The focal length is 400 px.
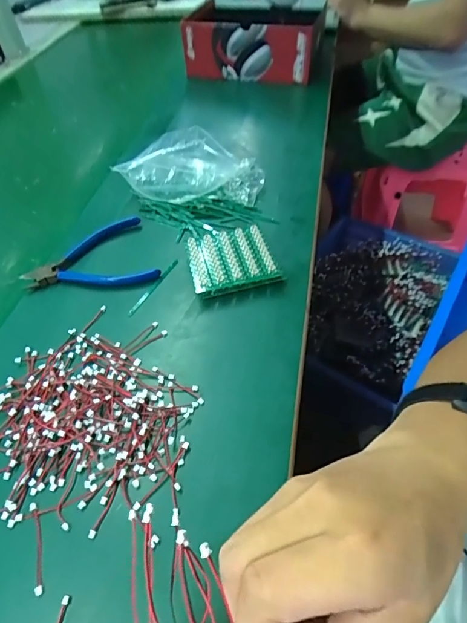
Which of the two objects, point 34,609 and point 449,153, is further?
point 449,153

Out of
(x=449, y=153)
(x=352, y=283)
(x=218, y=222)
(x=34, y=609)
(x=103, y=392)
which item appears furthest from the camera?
(x=449, y=153)

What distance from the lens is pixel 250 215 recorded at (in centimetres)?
50.2

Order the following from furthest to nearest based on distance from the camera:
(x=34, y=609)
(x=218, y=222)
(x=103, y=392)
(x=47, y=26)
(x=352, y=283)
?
(x=47, y=26)
(x=352, y=283)
(x=218, y=222)
(x=103, y=392)
(x=34, y=609)

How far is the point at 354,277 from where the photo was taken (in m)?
0.90

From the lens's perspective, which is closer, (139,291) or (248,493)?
(248,493)

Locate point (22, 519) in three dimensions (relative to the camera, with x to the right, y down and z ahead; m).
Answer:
(-0.150, 0.147, 0.285)

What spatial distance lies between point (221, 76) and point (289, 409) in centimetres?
72.7

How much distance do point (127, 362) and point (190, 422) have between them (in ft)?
0.27

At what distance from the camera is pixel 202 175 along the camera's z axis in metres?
0.53

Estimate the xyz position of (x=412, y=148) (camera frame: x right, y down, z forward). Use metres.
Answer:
(0.468, -0.426, 1.052)

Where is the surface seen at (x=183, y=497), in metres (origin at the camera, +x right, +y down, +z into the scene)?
(-0.036, 0.134, 0.290)

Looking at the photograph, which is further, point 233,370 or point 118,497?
point 233,370

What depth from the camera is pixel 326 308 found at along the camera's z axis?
88.5cm

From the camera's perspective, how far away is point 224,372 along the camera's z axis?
1.170 ft

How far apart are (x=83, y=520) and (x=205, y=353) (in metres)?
0.16

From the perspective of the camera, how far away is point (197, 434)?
0.32 m

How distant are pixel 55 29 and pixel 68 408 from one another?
57.36 inches

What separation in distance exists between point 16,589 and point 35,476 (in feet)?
0.23

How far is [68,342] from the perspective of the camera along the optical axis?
382 millimetres

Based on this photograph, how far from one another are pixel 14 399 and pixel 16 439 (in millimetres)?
37

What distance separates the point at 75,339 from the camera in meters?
0.38

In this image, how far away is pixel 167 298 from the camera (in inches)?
16.39
